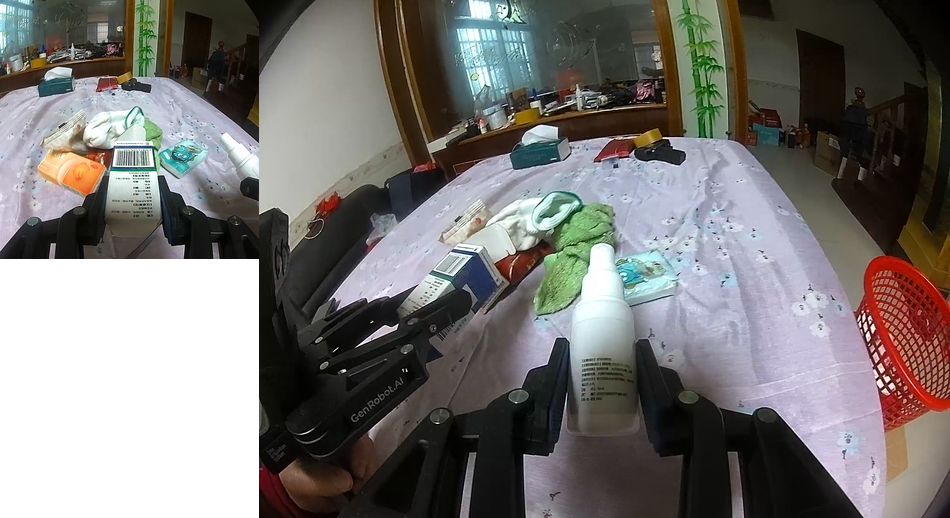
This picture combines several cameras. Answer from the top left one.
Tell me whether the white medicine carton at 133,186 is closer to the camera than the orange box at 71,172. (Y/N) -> Y.
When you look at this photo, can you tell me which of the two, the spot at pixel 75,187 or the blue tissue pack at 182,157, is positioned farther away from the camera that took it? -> blue tissue pack at 182,157
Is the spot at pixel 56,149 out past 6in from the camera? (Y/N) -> Y.
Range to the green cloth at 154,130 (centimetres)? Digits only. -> 25.5
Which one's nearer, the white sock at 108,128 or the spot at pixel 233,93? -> white sock at 108,128
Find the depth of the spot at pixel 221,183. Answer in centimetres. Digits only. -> 21.0
